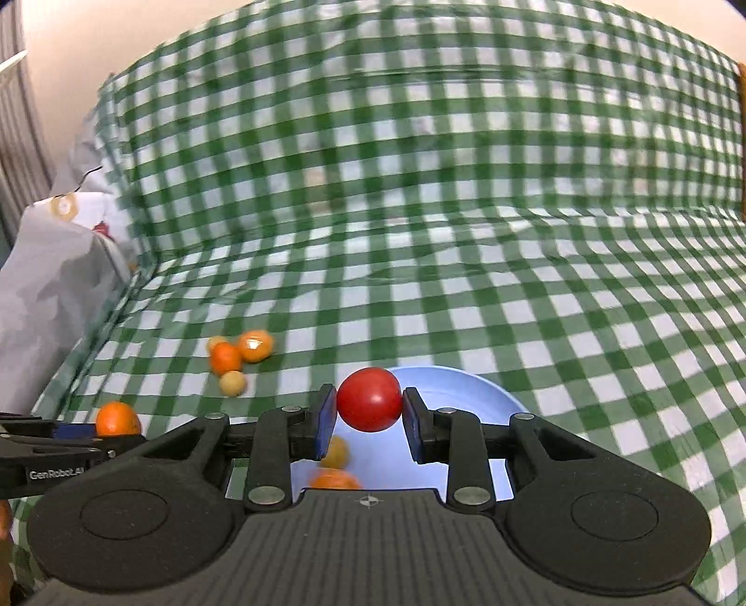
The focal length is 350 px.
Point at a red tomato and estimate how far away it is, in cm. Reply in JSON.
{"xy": [369, 404], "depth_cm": 13.4}
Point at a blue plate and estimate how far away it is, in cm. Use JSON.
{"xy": [485, 387], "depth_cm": 27.5}
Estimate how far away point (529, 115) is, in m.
0.465
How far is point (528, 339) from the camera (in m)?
0.338
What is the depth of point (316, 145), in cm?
50.7
